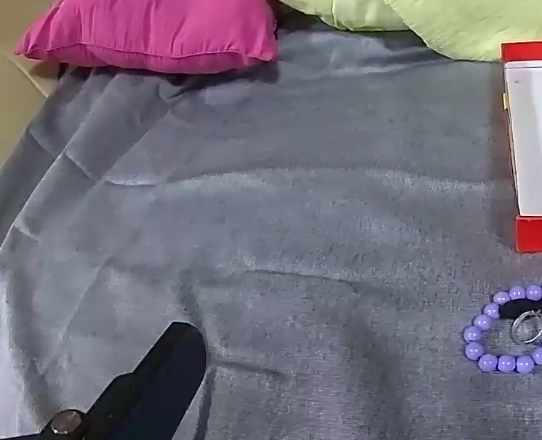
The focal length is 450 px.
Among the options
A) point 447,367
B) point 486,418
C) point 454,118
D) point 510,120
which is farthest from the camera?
point 454,118

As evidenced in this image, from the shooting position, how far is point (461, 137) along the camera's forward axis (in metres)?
0.347

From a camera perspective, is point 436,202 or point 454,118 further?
point 454,118

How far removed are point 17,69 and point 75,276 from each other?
1.385 feet

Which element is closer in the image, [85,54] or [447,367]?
[447,367]

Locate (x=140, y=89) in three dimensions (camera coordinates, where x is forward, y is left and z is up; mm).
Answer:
(599, 193, 177)

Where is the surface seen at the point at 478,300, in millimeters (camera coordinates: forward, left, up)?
(227, -114, -47)

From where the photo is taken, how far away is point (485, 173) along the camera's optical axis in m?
0.306

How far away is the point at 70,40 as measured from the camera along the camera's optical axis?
0.566 m

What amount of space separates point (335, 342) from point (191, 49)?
0.444 m

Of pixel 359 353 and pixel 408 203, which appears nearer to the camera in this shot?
pixel 359 353

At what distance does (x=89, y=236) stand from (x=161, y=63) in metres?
0.269

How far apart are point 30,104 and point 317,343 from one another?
0.589m

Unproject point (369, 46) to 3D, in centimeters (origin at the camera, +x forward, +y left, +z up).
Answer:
(52.3, -11.7, 21.8)

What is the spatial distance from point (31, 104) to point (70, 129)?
99mm

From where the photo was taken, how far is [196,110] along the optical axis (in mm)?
583

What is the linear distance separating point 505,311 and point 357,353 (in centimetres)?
8.3

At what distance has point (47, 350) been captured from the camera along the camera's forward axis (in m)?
0.329

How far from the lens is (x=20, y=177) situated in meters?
0.537

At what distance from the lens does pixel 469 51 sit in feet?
1.429

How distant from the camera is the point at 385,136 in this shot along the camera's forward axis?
380mm

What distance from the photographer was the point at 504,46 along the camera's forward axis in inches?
15.20

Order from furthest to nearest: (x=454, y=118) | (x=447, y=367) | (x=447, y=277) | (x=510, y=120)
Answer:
(x=454, y=118) → (x=510, y=120) → (x=447, y=277) → (x=447, y=367)
